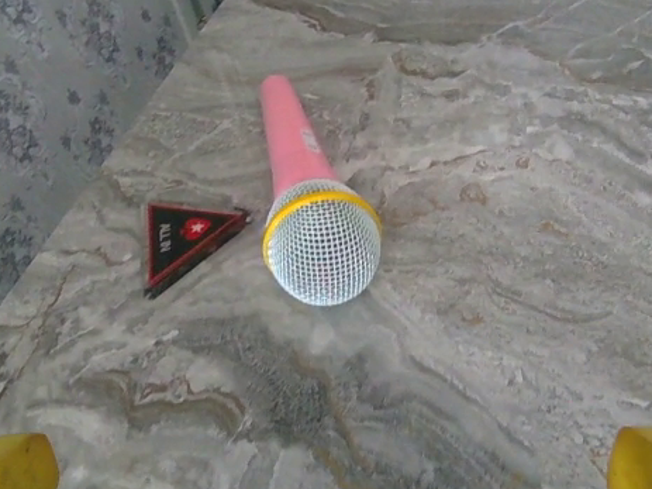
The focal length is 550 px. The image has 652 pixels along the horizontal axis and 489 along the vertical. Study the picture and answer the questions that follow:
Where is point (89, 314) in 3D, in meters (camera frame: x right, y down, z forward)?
(-0.120, 0.036, 0.277)

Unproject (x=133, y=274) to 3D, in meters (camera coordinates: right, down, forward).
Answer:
(-0.102, 0.016, 0.290)

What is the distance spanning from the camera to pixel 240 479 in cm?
20.9

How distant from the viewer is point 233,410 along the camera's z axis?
0.229 meters

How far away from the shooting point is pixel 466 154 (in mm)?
302

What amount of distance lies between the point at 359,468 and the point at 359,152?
7.02 inches

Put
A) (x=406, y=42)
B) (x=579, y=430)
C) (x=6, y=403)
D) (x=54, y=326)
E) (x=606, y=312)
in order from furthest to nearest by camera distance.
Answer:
(x=406, y=42) → (x=54, y=326) → (x=6, y=403) → (x=606, y=312) → (x=579, y=430)

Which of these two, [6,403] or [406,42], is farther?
[406,42]

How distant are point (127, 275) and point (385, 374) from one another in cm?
14.8

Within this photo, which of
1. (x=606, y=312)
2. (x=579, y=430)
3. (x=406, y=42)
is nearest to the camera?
(x=579, y=430)

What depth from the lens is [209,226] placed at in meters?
0.292

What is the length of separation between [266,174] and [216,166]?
1.38 inches

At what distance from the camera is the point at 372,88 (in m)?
0.358

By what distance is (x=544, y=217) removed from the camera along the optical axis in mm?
265

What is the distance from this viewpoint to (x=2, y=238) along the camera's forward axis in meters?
0.353

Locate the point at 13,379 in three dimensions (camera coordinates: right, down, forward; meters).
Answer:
(-0.149, 0.065, 0.259)

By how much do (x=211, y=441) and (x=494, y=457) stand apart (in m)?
0.110

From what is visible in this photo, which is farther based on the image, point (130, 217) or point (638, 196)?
point (130, 217)

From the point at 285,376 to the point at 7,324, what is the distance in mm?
157

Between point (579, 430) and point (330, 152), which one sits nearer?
point (579, 430)

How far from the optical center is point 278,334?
0.249 metres

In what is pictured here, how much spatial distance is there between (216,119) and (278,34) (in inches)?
4.06

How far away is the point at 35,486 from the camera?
0.087 metres
